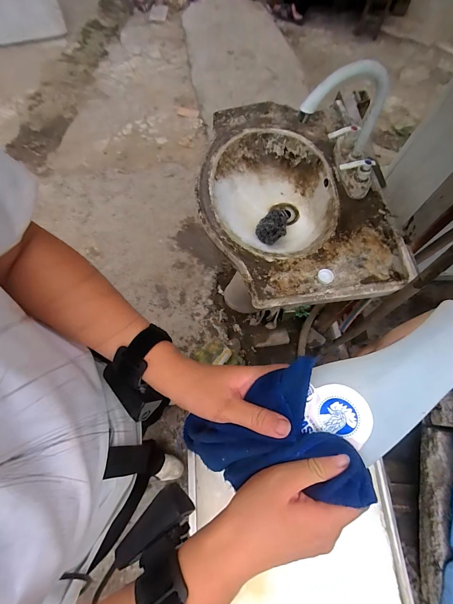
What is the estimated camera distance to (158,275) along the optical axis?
1.431 meters

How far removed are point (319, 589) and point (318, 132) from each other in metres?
1.078

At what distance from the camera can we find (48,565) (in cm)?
22.1

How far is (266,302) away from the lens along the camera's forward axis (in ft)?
1.991

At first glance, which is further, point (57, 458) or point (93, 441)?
point (93, 441)

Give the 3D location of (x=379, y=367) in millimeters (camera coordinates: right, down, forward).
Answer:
(119, 51, 226)

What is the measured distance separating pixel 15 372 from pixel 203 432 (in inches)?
6.53

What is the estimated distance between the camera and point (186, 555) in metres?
0.219

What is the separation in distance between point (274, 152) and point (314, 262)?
0.383 meters

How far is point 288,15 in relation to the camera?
2.080m

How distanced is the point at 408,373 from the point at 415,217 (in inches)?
22.40

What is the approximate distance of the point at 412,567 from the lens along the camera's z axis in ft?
3.459

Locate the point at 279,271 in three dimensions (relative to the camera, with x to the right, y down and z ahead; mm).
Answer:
(115, -66, 634)

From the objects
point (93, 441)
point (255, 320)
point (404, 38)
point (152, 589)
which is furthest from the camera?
point (404, 38)

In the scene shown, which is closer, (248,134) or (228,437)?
(228,437)

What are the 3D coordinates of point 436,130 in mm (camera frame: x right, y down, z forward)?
(598, -490, 828)

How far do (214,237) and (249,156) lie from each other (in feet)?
1.016

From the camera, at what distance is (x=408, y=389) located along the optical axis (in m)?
0.214

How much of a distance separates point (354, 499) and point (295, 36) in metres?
2.679

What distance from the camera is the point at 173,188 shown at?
1772 millimetres

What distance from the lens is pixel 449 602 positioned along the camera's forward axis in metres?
0.941

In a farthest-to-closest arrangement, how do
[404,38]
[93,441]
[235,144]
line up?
[404,38] → [235,144] → [93,441]

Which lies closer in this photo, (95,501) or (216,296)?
(95,501)
